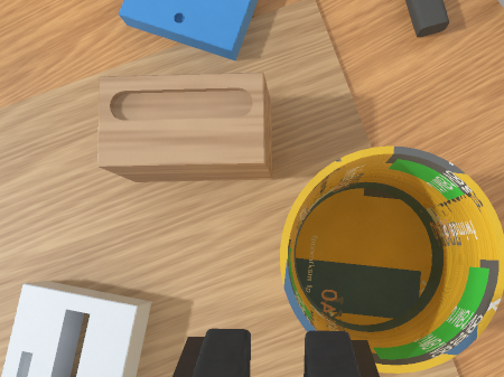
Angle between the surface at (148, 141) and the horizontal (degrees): 0°
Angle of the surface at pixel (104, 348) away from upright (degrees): 90°
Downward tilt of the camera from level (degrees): 82°
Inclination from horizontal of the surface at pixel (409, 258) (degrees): 0°
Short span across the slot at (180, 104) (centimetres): 1.3 cm
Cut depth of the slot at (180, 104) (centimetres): 0.4 cm
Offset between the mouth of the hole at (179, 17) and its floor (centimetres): 0.4 cm
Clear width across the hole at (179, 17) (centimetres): 0.6 cm
